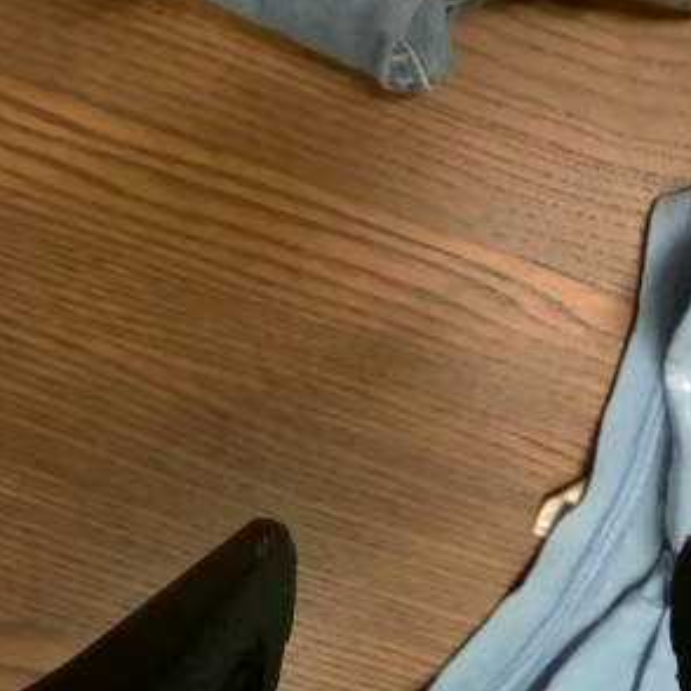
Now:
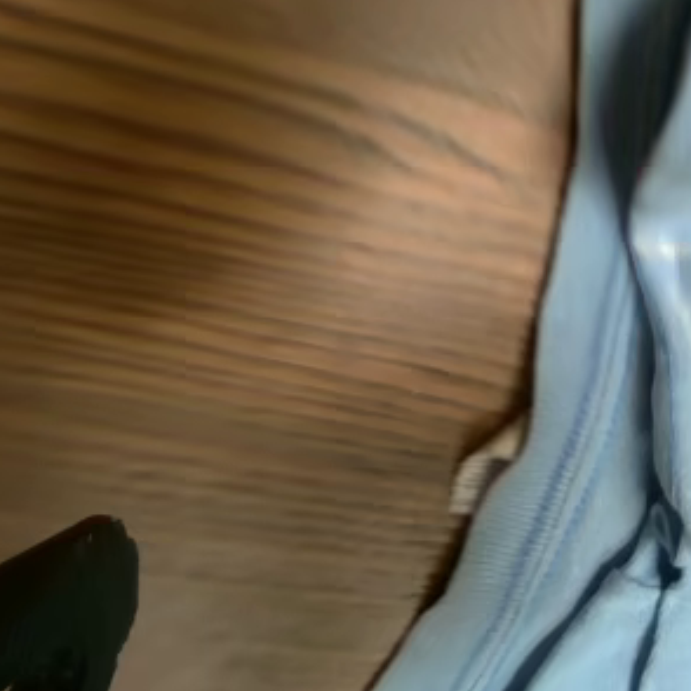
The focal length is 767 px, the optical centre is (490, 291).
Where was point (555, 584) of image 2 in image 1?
[594, 593]
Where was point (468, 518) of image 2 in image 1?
[543, 539]
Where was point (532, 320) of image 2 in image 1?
[598, 419]
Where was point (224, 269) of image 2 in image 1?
[420, 363]
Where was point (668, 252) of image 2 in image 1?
[687, 388]
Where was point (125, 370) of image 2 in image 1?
[358, 415]
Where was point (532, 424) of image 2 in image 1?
[590, 484]
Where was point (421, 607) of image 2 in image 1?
[506, 594]
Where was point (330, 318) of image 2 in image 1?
[477, 401]
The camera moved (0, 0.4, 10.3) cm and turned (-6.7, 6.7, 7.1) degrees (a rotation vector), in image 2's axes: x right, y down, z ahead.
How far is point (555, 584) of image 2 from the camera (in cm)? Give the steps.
Match in image 1: (594, 593)
Lens distortion: small
Corrected for the turn = (594, 593) rotated by (6.7, -6.7, -7.1) degrees = (531, 482)
Parallax in y = 482 - 584 = -102 px
Pixels from centre = 482 - 291 = 191 px
Depth = (focal length * move down - pixels from centre * move ahead) / parallax = (767 * 0.4 - 191 * 10.3) / (-102) = (306.8 - 1967.3) / (-102) = -1660.5 / (-102) = 16.3 cm
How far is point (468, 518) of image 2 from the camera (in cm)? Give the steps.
Match in image 1: (543, 539)
Lens distortion: small
Corrected for the turn = (543, 539) rotated by (6.7, -6.7, -7.1) degrees = (477, 440)
Parallax in y = 440 - 518 = -78 px
Pixels from centre = 440 - 291 = 149 px
Depth = (focal length * move down - pixels from centre * move ahead) / parallax = (767 * 0.4 - 149 * 10.3) / (-78) = (306.8 - 1534.7) / (-78) = -1227.9 / (-78) = 15.7 cm
